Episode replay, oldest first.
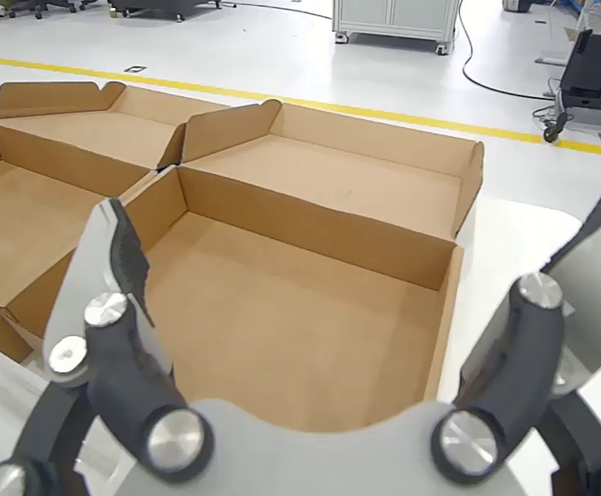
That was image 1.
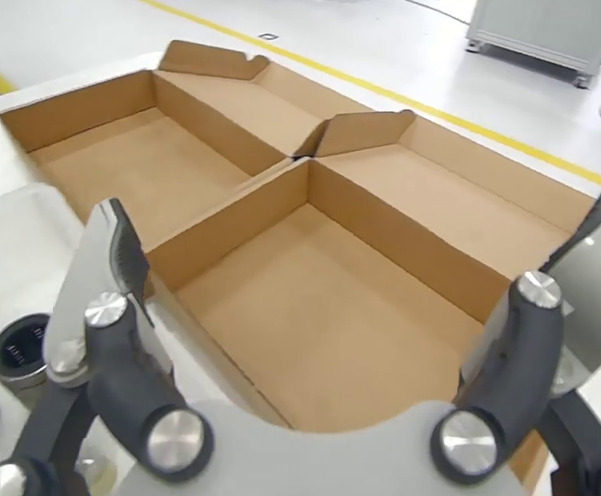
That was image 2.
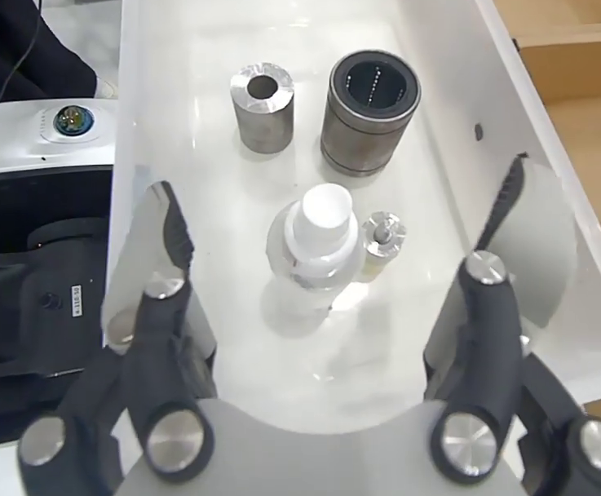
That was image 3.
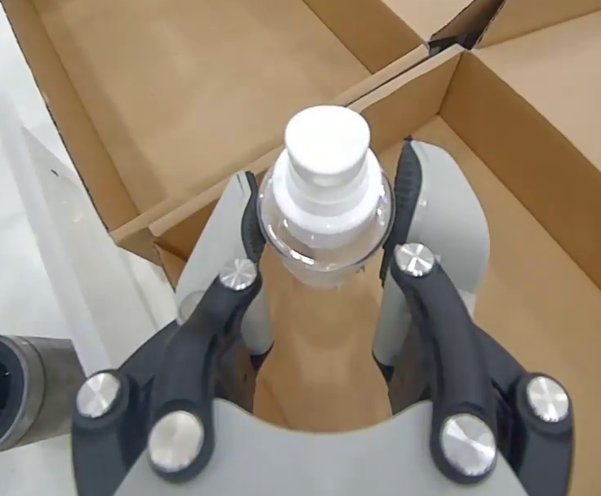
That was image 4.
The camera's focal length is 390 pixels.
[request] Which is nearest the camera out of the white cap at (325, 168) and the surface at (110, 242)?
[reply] The white cap at (325, 168).
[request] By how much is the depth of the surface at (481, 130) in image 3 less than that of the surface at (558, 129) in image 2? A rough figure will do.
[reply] 6 feet.
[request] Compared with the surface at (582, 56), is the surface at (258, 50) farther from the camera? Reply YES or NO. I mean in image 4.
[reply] YES.
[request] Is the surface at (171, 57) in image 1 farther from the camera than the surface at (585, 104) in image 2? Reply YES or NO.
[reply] YES.
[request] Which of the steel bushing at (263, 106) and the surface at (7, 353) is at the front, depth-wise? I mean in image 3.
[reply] The steel bushing at (263, 106).
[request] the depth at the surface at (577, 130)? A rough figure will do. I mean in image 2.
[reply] 6 feet.
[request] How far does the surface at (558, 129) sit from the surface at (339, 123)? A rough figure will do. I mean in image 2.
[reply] 7 feet.
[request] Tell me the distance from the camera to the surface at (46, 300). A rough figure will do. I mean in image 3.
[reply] 2 feet.
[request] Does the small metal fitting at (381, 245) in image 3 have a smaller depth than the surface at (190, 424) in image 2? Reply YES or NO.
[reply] NO.
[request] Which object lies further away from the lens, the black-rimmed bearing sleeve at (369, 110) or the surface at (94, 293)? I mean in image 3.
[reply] The surface at (94, 293).
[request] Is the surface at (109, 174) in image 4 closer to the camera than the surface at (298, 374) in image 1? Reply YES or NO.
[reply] YES.
